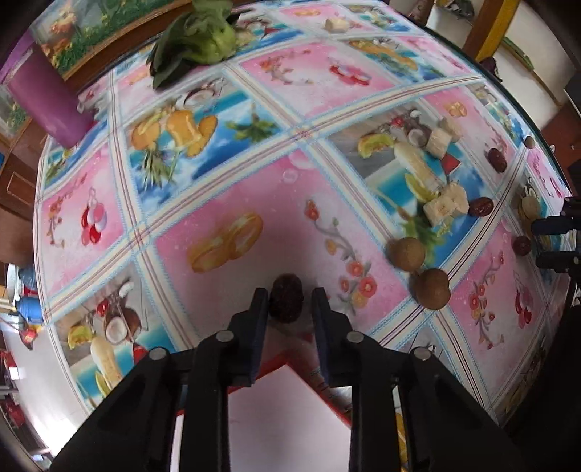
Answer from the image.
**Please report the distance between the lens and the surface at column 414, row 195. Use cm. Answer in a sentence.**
Measured from the camera, the surface at column 414, row 195 is 14.4 centimeters away.

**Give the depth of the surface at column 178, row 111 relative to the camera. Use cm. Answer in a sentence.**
Relative to the camera, the surface at column 178, row 111 sits at a depth of 17.0 centimeters.

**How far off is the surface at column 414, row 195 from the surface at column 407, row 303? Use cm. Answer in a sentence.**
Taking depth into account, the surface at column 407, row 303 and the surface at column 414, row 195 are 7.9 centimeters apart.

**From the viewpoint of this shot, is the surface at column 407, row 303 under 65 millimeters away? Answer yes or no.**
No

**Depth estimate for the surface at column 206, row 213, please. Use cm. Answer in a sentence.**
From the lens, the surface at column 206, row 213 is about 14.1 centimeters away.

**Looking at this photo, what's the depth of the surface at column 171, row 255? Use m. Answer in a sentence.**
Looking through the camera, the surface at column 171, row 255 is about 0.134 meters away.

